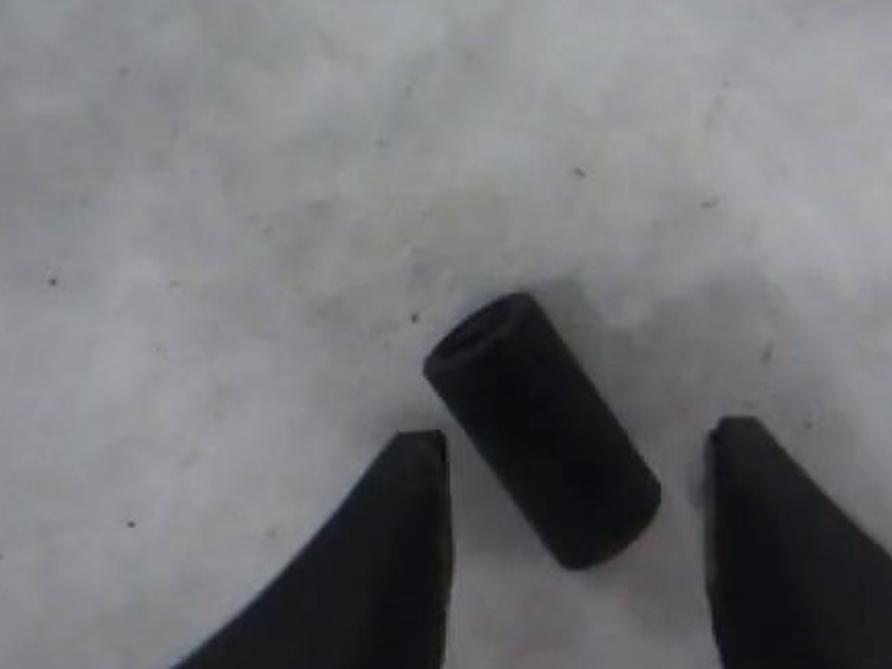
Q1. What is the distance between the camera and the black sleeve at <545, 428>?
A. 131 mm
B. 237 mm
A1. A.

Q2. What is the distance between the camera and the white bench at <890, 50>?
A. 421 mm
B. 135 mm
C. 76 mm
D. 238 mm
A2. B.

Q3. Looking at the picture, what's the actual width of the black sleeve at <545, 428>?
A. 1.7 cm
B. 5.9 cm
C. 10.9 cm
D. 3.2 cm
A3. A.

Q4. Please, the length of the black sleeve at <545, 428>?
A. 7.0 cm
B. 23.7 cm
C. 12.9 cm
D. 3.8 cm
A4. D.

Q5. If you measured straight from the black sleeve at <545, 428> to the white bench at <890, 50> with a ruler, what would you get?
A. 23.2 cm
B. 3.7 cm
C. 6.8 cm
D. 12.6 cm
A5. C.

